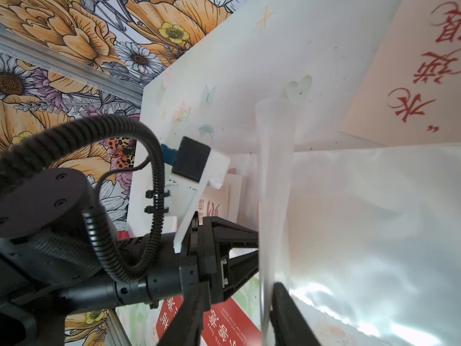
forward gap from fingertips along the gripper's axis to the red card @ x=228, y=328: 3.7 in
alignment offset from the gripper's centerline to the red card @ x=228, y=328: left by 0.5 in, then down by 8.2 in
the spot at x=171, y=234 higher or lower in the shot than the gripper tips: higher
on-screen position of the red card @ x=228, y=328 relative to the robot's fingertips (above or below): below
